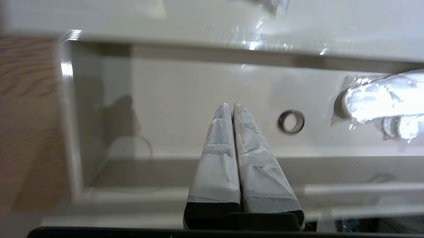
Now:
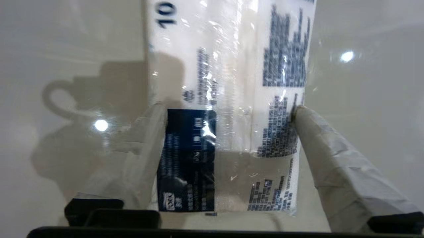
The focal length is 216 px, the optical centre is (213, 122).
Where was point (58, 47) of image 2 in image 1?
out of view
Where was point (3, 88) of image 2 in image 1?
out of view
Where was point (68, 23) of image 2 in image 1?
out of view
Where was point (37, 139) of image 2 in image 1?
out of view
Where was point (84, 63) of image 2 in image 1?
out of view
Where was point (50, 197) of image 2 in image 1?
out of view
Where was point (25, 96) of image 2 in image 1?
out of view
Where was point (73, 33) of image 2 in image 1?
out of view
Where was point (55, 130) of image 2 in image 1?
out of view
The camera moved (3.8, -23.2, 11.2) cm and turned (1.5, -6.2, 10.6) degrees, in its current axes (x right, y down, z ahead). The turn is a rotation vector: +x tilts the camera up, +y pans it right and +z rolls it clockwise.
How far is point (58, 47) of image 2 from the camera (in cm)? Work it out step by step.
In image 1: out of view, so can't triangulate
Depth by eye ≈ 17.5 cm
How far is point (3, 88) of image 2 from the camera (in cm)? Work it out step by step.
In image 1: out of view, so can't triangulate
Depth by eye ≈ 17.8 cm
